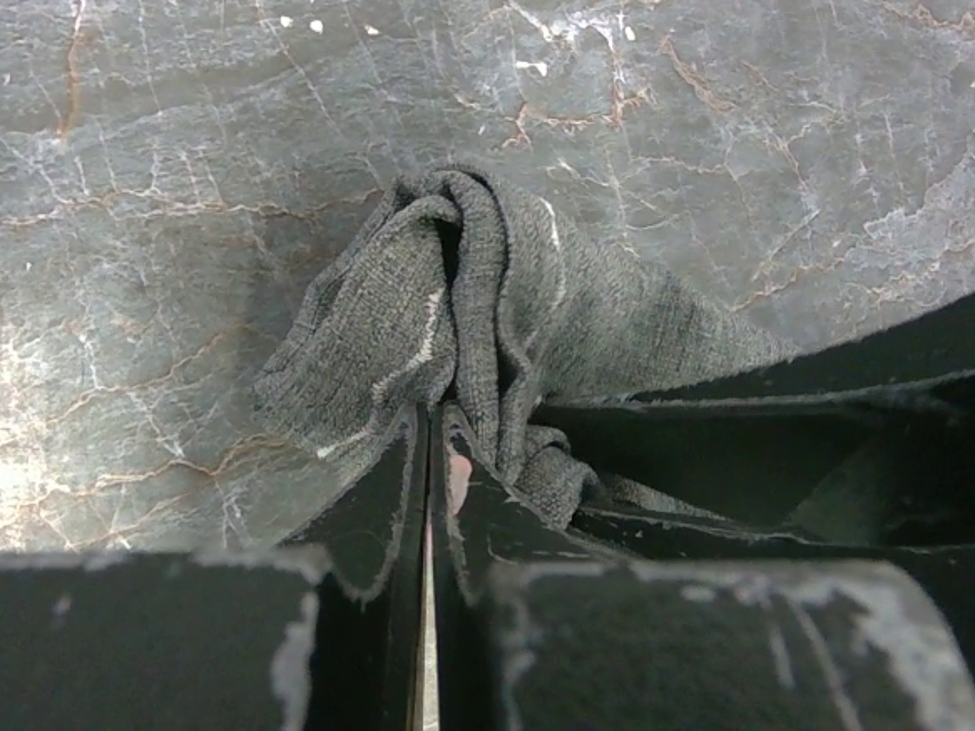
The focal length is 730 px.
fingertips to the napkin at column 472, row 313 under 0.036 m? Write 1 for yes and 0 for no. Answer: 1
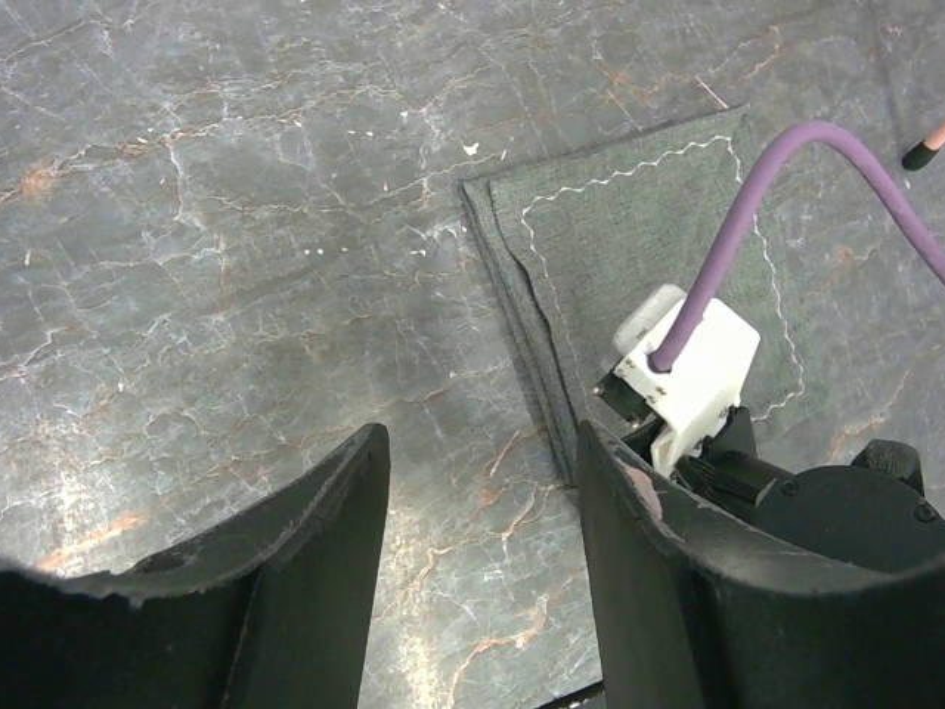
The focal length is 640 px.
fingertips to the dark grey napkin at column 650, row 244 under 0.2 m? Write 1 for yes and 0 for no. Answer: 0
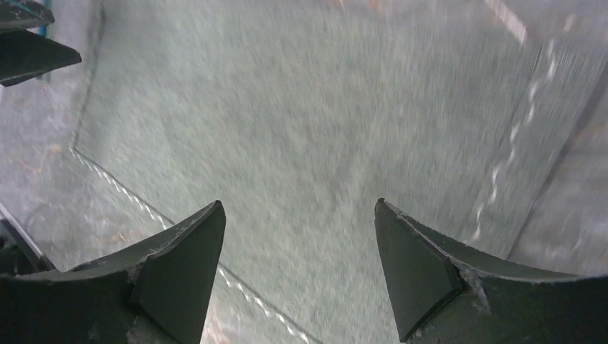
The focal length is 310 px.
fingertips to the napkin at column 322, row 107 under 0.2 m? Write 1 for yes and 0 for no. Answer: 1
